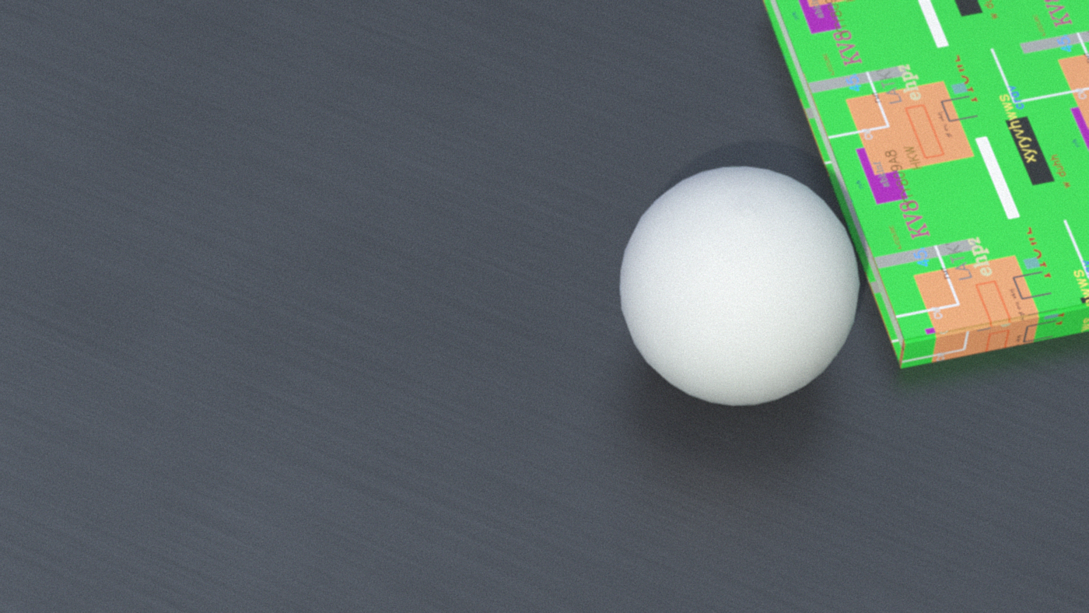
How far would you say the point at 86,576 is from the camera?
86.9cm

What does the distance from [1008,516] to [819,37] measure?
0.169 m

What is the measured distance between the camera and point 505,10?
990 mm

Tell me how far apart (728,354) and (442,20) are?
18.2 cm

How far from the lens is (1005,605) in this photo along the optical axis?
86.7 cm

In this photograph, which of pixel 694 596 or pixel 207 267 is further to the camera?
pixel 207 267

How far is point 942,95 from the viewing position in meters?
0.954

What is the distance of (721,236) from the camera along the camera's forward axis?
33.74 inches

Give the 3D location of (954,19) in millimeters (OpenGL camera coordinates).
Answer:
(125, 88, -971)

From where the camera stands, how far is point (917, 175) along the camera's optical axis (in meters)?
0.936

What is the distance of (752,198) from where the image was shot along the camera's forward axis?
0.864 meters

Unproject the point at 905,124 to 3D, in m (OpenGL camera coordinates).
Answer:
(0.108, 0.054, -0.947)

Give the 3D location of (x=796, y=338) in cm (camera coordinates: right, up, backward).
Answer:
(6.8, -0.9, -86.1)

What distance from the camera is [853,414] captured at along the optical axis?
903mm

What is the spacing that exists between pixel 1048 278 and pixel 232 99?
0.253 meters

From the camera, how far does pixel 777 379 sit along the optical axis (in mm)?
869

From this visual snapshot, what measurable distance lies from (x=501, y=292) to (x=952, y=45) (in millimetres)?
161

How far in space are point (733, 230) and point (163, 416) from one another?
17.3 cm

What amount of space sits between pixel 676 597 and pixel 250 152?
19.8cm

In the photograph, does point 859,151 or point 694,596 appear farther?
point 859,151
